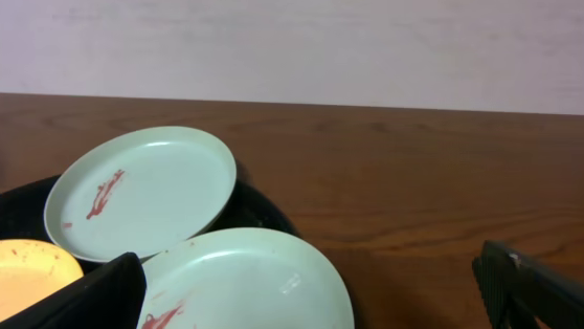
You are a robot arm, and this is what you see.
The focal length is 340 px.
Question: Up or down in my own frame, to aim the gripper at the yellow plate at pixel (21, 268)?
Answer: down

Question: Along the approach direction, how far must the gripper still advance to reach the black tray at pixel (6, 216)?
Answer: 8.1 inches

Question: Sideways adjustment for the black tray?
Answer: left: 11.7 inches

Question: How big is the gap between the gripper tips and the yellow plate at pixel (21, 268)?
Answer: 12.1 inches

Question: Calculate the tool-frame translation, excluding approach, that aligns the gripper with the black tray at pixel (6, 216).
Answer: left: 11.7 inches / down: 5.1 inches

